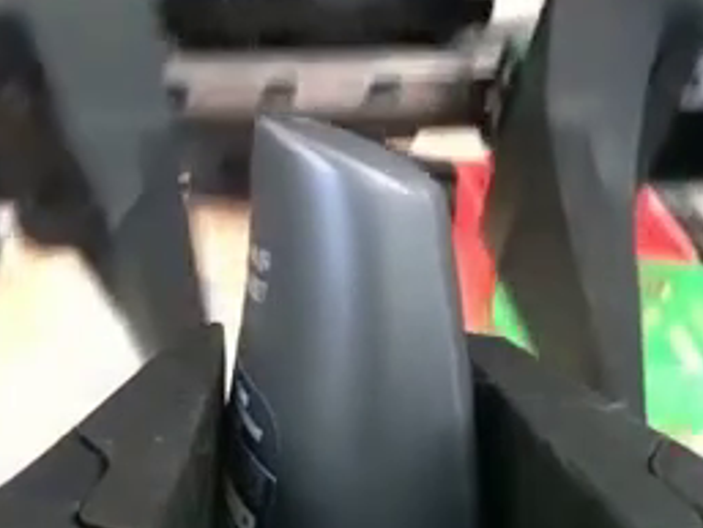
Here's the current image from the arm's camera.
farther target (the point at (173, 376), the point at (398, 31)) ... The point at (398, 31)
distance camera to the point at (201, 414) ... 3.2in
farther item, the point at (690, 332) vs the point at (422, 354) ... The point at (690, 332)
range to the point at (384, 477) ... 3.2in
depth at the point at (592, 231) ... 5.4in
